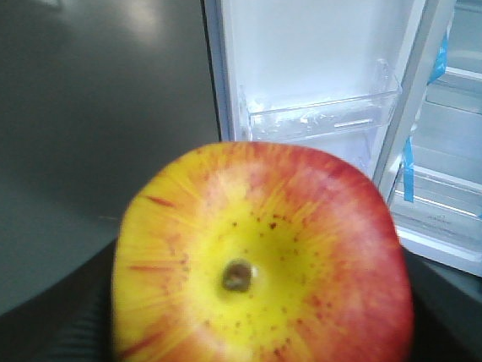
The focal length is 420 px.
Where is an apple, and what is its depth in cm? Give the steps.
Location: (261, 261)
Opposite edges: (116, 256), (403, 256)
Size in the image = 403 - 116 = 287 px
Physical size ≈ 6.0 cm
Distance = focal length · physical size / size in the image = 420 · 6.0 / 287 = 8.8 cm
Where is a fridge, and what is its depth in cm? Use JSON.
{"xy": [392, 68], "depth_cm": 75.3}
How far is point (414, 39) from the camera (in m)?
0.717
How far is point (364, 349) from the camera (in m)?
0.078
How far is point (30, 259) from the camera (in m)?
1.392
